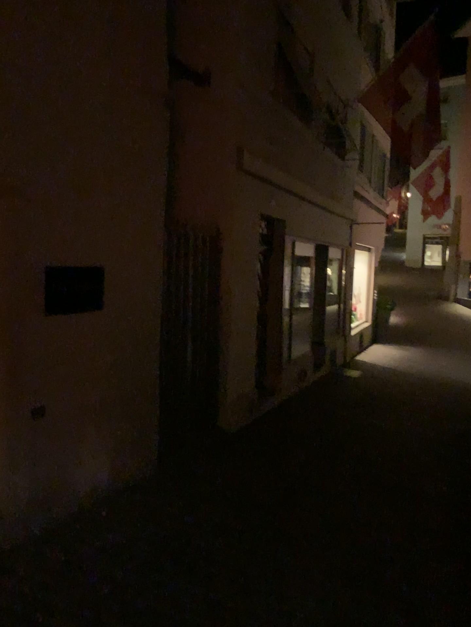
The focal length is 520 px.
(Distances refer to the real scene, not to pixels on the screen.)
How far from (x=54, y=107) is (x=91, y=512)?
2.57 meters

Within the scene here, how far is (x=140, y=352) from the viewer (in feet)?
13.4

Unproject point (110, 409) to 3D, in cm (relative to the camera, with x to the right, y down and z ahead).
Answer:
(-91, 76, 383)

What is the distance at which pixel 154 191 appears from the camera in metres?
4.04

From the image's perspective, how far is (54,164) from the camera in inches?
123

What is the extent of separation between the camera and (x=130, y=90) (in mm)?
3705

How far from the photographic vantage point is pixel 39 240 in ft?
10.1

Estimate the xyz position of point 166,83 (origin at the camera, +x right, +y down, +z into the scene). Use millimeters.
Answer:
(-523, -1727, 4020)

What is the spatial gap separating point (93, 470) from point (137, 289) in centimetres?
136

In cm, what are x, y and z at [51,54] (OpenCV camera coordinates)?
(-106, -146, 301)

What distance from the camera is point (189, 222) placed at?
4.72m

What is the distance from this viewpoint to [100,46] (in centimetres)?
338

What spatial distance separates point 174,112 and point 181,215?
860 mm

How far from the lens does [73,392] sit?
3.48m

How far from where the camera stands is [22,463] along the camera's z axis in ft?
10.3
